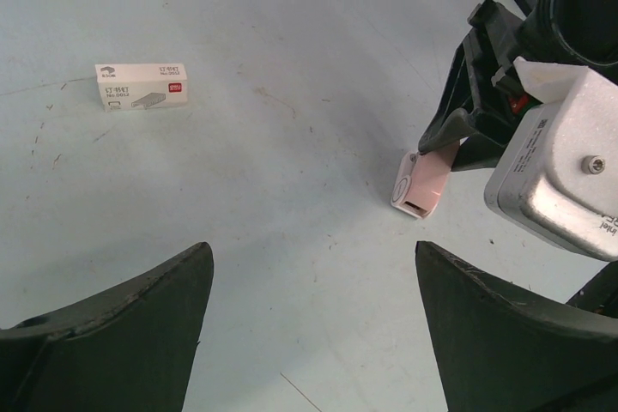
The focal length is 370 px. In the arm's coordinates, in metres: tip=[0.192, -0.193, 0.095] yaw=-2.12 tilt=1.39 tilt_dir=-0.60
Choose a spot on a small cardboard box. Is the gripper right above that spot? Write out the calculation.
Small cardboard box: at (137, 86)
Going straight down, the gripper lands at: (270, 305)
Gap right in the picture ≈ -0.100 m
Gap up in the picture ≈ 0.127 m
Picture right, in the arm's axes = (cos(yaw), sin(yaw)) = (cos(-2.12), sin(-2.12)) = (-0.522, -0.853)
Picture up, in the arm's axes = (-sin(yaw), cos(yaw)) = (0.853, -0.522)
Move = gap right · picture right + gap up · picture up = -0.100 · (-0.522, -0.853) + 0.127 · (0.853, -0.522) = (0.161, 0.019) m
Goal = tip + move = (0.192, -0.193) + (0.161, 0.019) = (0.353, -0.174) m
Length of the move = √(0.161² + 0.019²) = 0.162 m
Lined up (within 0.02 m)? 0.162 ≥ 0.02, so no
